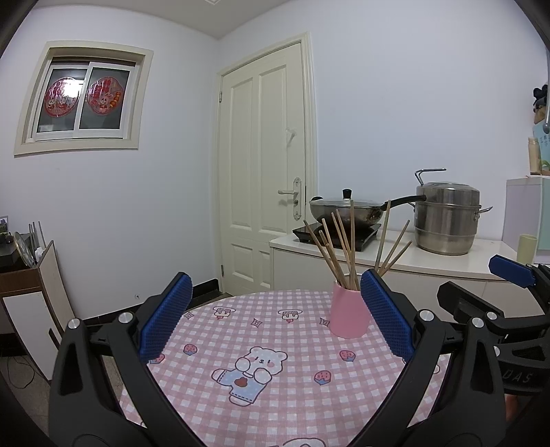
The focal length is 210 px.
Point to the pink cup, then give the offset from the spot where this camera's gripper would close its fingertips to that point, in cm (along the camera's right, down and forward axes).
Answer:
(349,311), offset (12.8, 14.1, 19.9)

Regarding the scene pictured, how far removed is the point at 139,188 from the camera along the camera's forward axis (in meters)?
1.294

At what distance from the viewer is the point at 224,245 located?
178.1 centimetres

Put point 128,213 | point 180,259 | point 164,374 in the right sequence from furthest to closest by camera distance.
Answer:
point 180,259 > point 128,213 > point 164,374

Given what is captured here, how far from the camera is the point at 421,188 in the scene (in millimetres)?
637

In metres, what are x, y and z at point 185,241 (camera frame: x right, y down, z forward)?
(-0.752, 0.246, 1.627)

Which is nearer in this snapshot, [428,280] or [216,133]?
[428,280]

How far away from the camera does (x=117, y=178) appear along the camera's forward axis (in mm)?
1152

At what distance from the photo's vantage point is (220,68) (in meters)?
1.634

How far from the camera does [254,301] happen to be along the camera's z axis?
1.616 feet

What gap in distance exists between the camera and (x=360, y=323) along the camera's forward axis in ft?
1.081

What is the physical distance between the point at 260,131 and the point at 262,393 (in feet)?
4.796

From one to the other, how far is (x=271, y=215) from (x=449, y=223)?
1085 millimetres

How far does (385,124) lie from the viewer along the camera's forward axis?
0.923 m

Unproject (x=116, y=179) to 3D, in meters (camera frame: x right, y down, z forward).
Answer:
(-1.102, -0.224, 1.143)

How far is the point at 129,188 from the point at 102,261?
0.554 meters

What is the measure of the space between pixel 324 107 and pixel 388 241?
2.691 ft

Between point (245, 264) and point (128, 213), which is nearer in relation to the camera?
point (128, 213)
